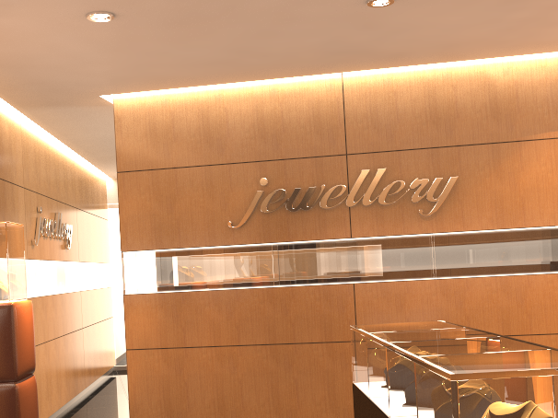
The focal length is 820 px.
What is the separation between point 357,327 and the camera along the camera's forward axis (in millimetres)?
5114

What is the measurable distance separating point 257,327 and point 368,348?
2884 mm

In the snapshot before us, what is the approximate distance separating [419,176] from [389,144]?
0.39 metres

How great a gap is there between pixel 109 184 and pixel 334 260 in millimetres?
7564

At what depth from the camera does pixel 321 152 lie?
7.39 meters

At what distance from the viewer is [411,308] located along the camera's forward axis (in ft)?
23.6

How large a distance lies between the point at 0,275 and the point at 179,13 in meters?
2.03

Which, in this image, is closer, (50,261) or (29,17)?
(29,17)

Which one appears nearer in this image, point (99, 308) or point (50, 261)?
point (50, 261)

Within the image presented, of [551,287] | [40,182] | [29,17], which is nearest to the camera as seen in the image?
[29,17]

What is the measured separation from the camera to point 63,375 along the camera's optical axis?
9.72 meters

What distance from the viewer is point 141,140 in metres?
7.62

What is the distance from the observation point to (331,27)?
19.4ft

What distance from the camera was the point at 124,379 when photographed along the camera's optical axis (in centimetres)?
1256

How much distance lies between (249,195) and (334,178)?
31.1 inches

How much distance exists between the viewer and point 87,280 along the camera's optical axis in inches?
459

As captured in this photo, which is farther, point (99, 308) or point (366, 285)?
point (99, 308)

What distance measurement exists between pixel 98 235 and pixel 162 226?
5.67 metres

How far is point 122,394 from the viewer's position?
36.1 ft

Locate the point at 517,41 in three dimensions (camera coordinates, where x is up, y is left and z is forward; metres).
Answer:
(1.32, -1.88, 6.67)

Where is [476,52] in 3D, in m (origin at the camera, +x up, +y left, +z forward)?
(1.29, -1.62, 6.90)

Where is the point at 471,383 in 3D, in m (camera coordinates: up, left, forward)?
(-0.60, -0.67, 2.83)

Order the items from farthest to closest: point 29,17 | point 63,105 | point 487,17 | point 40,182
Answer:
point 40,182 > point 63,105 > point 487,17 > point 29,17
